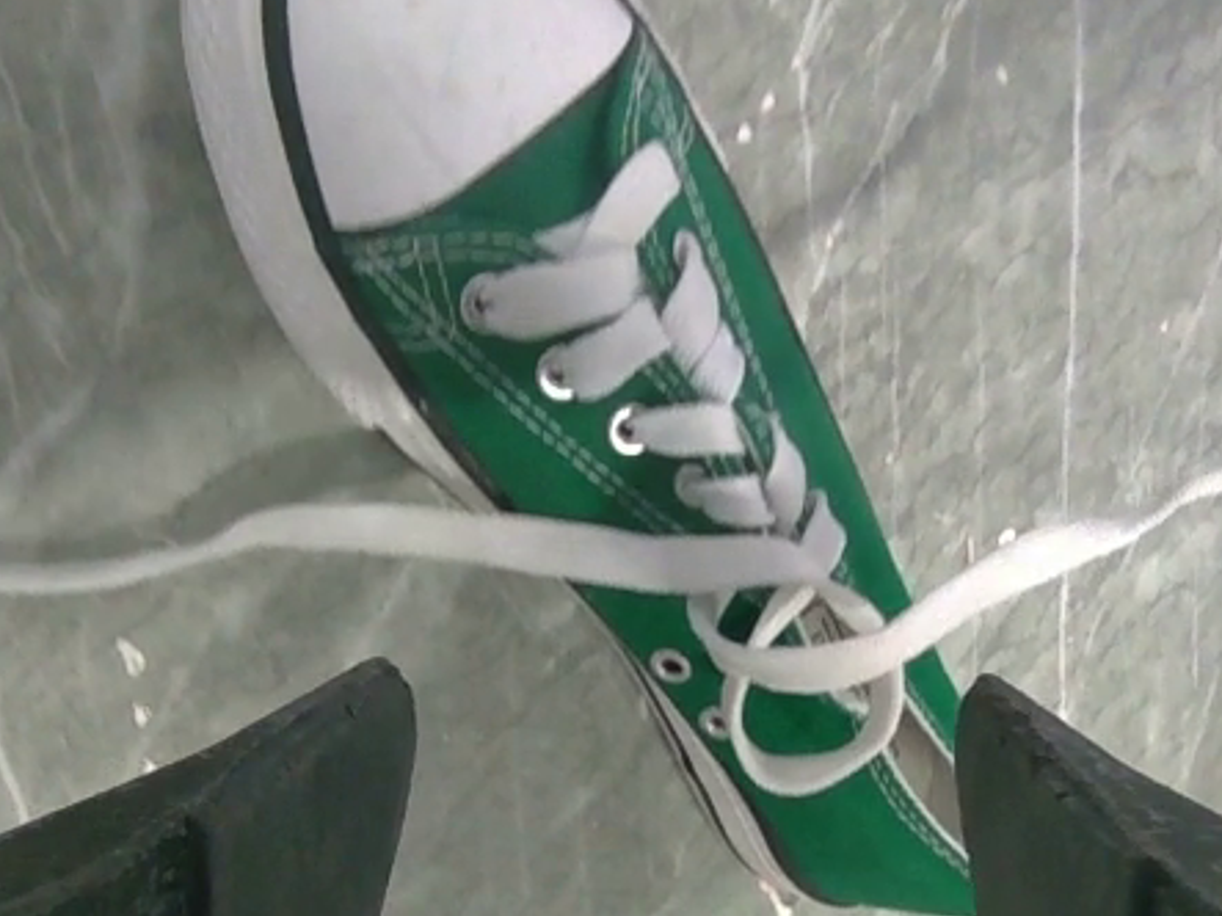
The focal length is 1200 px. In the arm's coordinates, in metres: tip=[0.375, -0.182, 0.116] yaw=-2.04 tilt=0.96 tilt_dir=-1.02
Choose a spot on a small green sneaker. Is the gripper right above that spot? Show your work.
Small green sneaker: at (470, 169)
Going straight down, the gripper lands at: (366, 579)
Offset right in the image ≈ 0.002 m
Offset up in the image ≈ 0.073 m
Image right, in the arm's axes = (cos(yaw), sin(yaw)) = (cos(-2.04), sin(-2.04)) = (-0.452, -0.892)
Image up, in the arm's axes = (-sin(yaw), cos(yaw)) = (0.892, -0.452)
Move = offset right × image right + offset up × image up = 0.002 × (-0.452, -0.892) + 0.073 × (0.892, -0.452) = (0.064, -0.035) m
Target = tip + move = (0.375, -0.182) + (0.064, -0.035) = (0.439, -0.217) m
Length of the move = √(0.064² + (-0.035)²) = 0.073 m
Lined up (within 0.02 m)? 0.073 ≥ 0.02, so no
